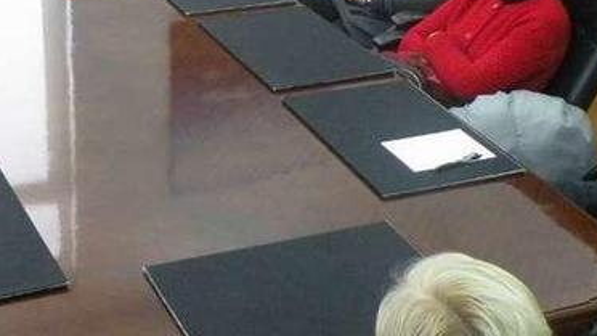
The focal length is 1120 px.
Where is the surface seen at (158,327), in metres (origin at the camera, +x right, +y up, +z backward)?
(-0.20, -0.22, -1.56)

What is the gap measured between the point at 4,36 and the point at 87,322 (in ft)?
3.91

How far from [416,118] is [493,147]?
0.57ft

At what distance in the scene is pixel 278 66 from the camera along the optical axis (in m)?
2.45

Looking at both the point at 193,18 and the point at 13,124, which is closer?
the point at 13,124

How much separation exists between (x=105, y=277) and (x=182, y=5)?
4.07 feet

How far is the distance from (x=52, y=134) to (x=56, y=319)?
619 mm

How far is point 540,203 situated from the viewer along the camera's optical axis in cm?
198

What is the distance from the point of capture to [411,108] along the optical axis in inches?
90.6

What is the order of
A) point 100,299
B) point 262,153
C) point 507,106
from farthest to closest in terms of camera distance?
point 507,106 → point 262,153 → point 100,299

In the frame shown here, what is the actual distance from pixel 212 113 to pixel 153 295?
65 centimetres

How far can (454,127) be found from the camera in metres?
2.22

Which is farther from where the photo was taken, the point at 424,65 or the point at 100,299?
the point at 424,65

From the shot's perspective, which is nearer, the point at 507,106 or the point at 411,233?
the point at 411,233

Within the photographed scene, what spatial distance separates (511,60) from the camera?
266 cm

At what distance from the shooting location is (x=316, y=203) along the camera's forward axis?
1.92 meters

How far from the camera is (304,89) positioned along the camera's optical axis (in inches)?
93.1

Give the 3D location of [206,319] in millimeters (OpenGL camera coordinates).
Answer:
(-129, -212, -1580)

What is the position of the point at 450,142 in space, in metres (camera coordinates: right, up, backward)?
(0.28, 0.05, -2.15)

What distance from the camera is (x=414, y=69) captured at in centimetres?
283

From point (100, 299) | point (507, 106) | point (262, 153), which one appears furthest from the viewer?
point (507, 106)

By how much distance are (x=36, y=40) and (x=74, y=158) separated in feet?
2.03

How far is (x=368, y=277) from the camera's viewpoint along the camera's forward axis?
1.71m
